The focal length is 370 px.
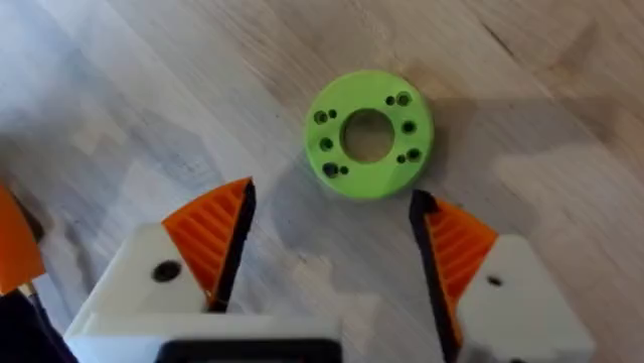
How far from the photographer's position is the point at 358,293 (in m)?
0.289

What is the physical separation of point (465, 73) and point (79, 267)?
0.366 metres

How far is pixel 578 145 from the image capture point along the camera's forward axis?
0.244 meters

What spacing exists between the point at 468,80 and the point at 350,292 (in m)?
0.180

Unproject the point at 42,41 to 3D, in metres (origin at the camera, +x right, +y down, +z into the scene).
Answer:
(-0.242, -0.115, 0.314)

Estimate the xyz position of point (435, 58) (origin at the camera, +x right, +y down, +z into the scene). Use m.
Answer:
(0.075, -0.081, 0.253)

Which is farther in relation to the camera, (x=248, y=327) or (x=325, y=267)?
(x=325, y=267)

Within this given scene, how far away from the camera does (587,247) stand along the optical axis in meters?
0.253

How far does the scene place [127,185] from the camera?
0.316 m

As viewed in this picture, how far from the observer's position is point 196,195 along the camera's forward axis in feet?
0.998

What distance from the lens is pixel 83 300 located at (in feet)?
1.122

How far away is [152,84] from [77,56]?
0.240 feet

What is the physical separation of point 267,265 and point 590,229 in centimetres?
23.6

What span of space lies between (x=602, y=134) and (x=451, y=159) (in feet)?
0.313

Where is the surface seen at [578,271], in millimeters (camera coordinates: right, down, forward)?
(175, 67, 256)

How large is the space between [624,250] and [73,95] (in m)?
0.439

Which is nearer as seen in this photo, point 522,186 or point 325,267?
point 522,186

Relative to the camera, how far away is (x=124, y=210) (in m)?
0.320

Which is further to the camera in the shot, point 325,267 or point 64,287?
point 64,287

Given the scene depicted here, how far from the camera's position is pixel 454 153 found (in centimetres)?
26.0

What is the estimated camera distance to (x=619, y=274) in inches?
9.90

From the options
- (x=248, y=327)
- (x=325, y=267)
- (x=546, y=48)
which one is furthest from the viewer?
(x=325, y=267)

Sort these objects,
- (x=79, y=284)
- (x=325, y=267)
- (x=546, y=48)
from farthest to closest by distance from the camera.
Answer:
(x=79, y=284)
(x=325, y=267)
(x=546, y=48)
